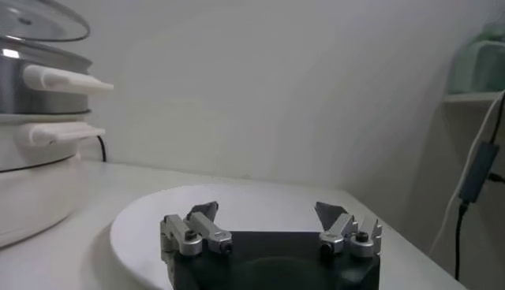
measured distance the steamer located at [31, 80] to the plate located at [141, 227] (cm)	19.5
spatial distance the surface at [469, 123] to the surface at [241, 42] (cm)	64.3
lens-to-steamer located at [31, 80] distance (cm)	25.8
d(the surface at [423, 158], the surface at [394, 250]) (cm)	41.5
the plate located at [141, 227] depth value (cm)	31.8
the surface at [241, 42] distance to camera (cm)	62.5
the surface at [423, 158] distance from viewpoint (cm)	71.1
